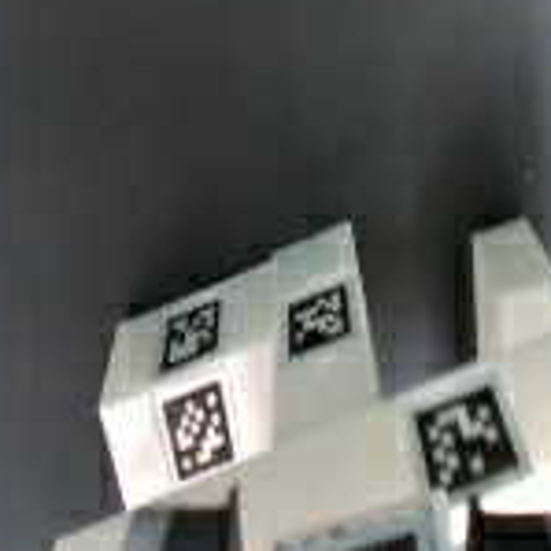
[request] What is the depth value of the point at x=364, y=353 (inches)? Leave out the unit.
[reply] 6.8
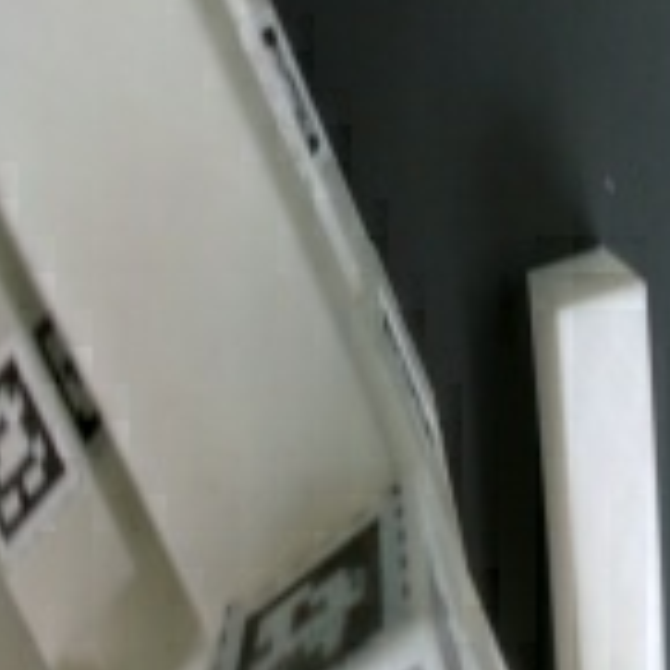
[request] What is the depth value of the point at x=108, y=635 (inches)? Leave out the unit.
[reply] 7.1
